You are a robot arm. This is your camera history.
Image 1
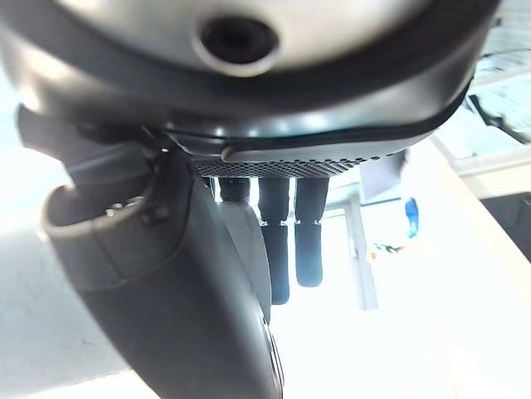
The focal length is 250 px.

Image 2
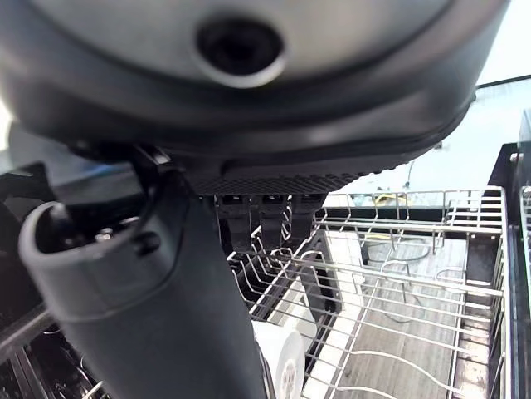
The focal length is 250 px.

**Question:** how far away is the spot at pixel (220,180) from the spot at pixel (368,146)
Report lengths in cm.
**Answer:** 4.4 centimetres.

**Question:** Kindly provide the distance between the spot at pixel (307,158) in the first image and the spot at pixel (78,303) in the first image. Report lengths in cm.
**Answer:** 9.3 centimetres.

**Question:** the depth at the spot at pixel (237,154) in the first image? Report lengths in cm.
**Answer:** 6.5 centimetres.

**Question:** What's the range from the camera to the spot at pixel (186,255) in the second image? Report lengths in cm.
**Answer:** 5.4 centimetres.

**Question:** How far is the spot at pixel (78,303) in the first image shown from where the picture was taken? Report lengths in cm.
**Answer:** 8.8 centimetres.

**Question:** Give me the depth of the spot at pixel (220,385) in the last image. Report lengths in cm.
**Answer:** 6.7 centimetres.

